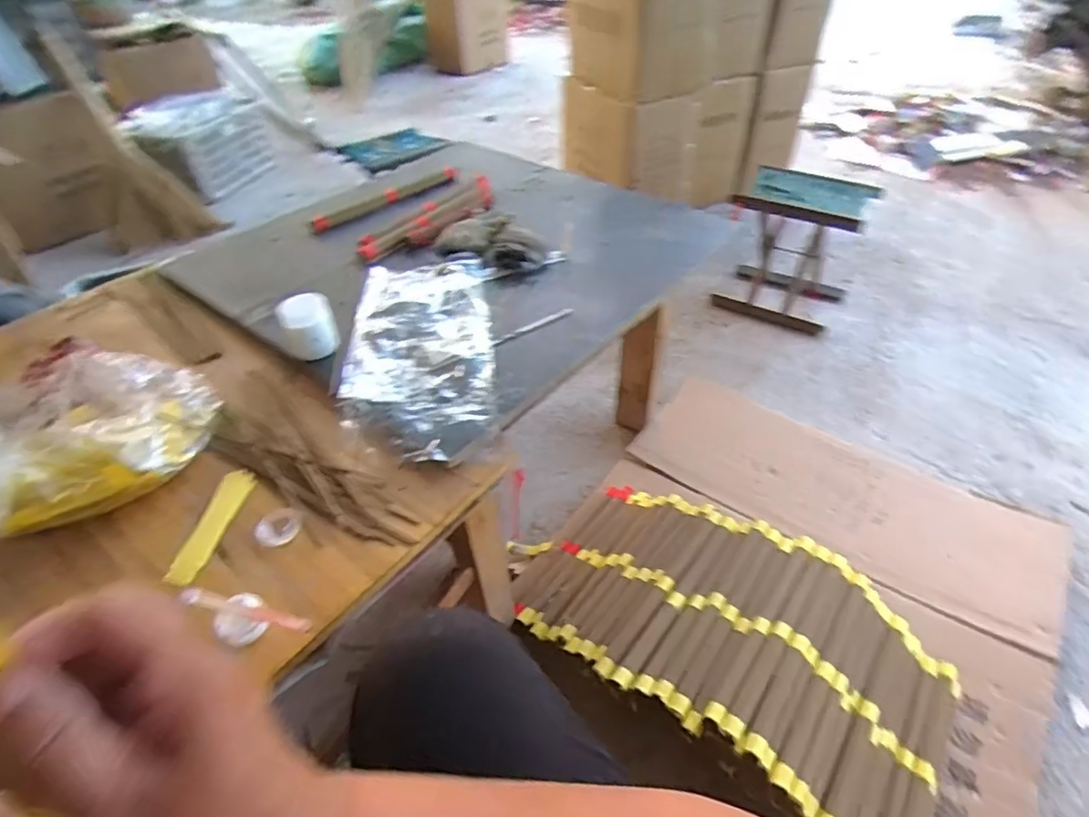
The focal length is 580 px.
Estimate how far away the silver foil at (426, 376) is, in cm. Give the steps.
Endpoints: (416, 268), (416, 462)
Real span: about 24.6 cm
Apparent span = 462 - 268 = 194 px
Distance = focal length * real span / apparent span = 580 * 24.6 / 194 = 73.5 cm
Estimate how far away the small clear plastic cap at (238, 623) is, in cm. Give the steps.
Endpoints: (212, 624), (268, 624)
Real span: about 4.8 cm
Apparent span = 268 - 212 = 56 px
Distance = focal length * real span / apparent span = 580 * 4.8 / 56 = 49.7 cm
